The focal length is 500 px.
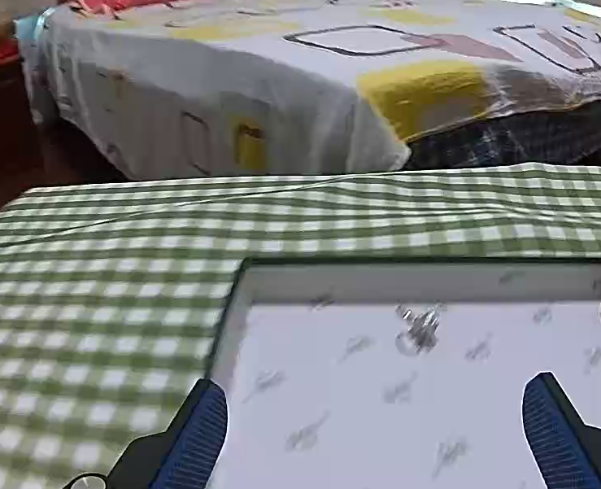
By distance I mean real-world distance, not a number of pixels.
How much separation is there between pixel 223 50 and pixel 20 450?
2.144ft

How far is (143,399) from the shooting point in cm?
27.5

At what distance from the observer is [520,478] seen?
0.210 meters

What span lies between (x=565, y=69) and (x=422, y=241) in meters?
0.722

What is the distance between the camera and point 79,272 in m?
0.387

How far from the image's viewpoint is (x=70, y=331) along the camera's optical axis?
32.7 cm

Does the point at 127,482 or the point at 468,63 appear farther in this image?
the point at 468,63

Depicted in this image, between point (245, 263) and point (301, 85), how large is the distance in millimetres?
360

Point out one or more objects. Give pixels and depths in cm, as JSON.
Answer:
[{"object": "bed", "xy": [354, 56], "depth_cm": 66.2}, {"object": "shallow white-lined box", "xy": [239, 295], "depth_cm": 31.1}]

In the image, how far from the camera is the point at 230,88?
0.738 metres

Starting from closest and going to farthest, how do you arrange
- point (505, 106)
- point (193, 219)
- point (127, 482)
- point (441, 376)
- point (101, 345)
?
point (127, 482), point (441, 376), point (101, 345), point (193, 219), point (505, 106)

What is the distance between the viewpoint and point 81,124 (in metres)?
1.582

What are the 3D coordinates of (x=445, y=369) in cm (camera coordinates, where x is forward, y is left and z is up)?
(27.7, -8.3, -7.3)

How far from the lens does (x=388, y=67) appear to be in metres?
0.613

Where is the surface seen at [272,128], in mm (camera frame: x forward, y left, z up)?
(689, 42, 161)

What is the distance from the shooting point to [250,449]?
24.2 centimetres

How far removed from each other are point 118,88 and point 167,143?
0.298 meters
